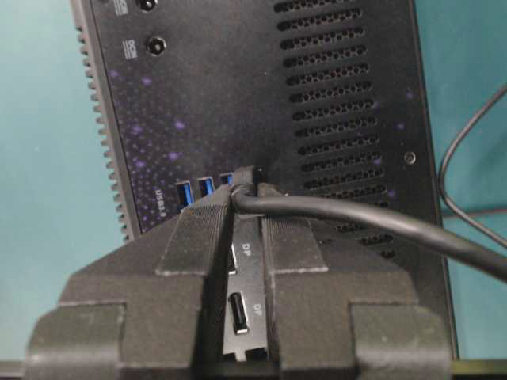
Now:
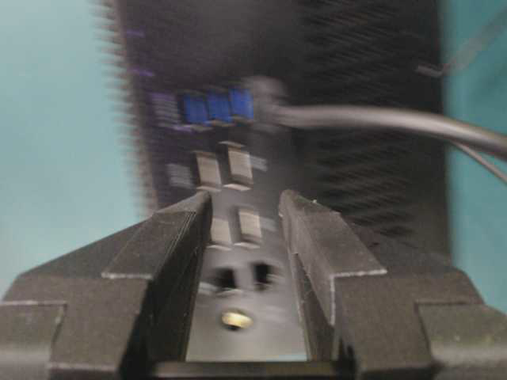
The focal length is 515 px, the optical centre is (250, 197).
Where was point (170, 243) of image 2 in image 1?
on the gripper
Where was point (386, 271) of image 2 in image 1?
on the gripper
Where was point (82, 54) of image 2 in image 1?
hidden
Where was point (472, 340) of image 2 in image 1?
on the gripper
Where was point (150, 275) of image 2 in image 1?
on the gripper
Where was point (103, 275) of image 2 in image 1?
on the gripper
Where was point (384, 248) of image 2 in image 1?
on the gripper
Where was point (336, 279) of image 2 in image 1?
on the gripper
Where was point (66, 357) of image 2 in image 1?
on the gripper
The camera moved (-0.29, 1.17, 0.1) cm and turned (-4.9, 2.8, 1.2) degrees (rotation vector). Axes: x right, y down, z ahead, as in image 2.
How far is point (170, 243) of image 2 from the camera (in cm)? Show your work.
In image 1: it moves with the camera, so can't triangulate
Depth by eye: about 10.9 cm
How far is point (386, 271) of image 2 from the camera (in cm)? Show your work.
In image 1: it moves with the camera, so can't triangulate
Depth by eye: about 9.2 cm
